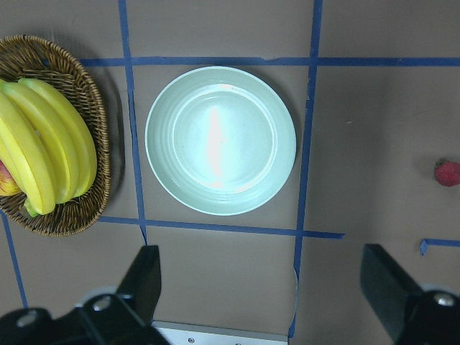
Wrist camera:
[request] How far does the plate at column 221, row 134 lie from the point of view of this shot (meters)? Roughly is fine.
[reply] 0.45 meters.
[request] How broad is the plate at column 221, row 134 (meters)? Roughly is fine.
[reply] 0.20 meters wide.
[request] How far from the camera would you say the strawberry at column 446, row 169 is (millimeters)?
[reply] Depth: 406 millimeters.
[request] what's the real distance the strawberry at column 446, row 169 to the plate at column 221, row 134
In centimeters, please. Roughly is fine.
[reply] They're about 28 centimeters apart.
